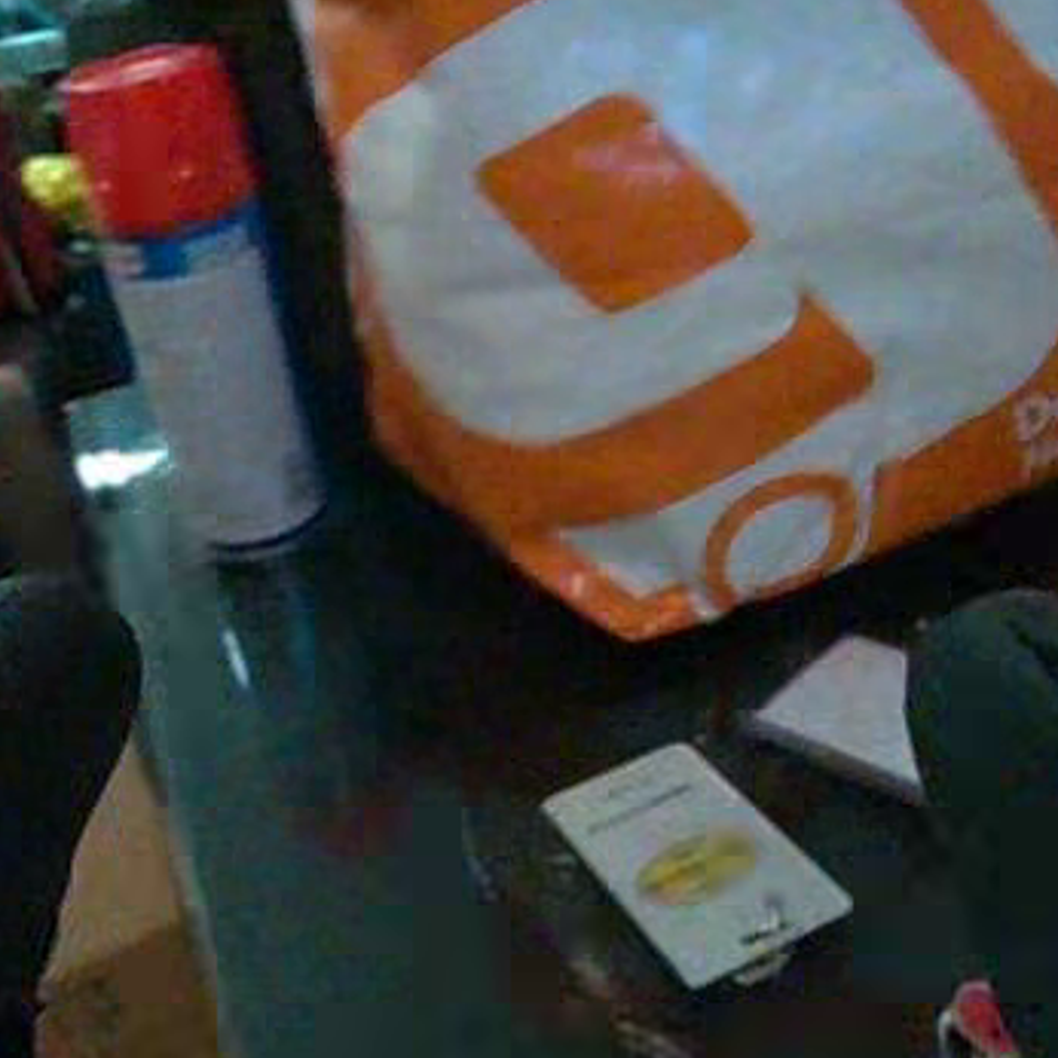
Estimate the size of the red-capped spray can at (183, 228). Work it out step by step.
True span ≈ 19.0 cm
Endpoints: (132, 54), (277, 540)
Span in pixels = √((277 - 132)² + (540 - 54)²) = 507 px
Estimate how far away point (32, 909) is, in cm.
8.2
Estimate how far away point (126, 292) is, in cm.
45.1
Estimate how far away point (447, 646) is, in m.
0.453
